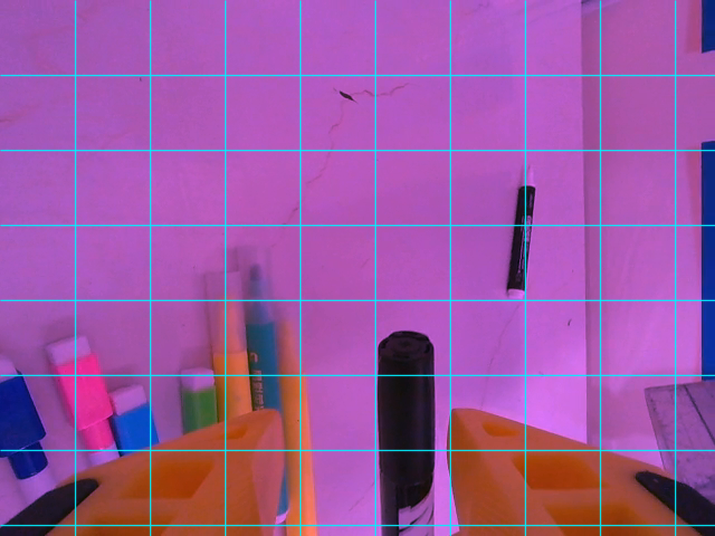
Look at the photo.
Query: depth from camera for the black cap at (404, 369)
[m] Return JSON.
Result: {"value_m": 0.095}
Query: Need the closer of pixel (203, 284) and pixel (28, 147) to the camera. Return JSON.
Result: {"value": "pixel (28, 147)"}
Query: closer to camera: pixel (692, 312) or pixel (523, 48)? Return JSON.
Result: {"value": "pixel (523, 48)"}
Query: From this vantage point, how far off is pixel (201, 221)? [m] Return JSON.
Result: {"value_m": 0.193}
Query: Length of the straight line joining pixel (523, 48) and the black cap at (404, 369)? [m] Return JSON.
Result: {"value_m": 0.462}
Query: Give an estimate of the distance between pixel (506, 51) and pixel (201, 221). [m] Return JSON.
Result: {"value_m": 0.364}
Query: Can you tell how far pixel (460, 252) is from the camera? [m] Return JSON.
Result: {"value_m": 0.356}
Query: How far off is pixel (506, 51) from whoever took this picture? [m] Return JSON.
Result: {"value_m": 0.421}
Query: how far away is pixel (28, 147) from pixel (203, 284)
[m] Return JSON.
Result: {"value_m": 0.080}
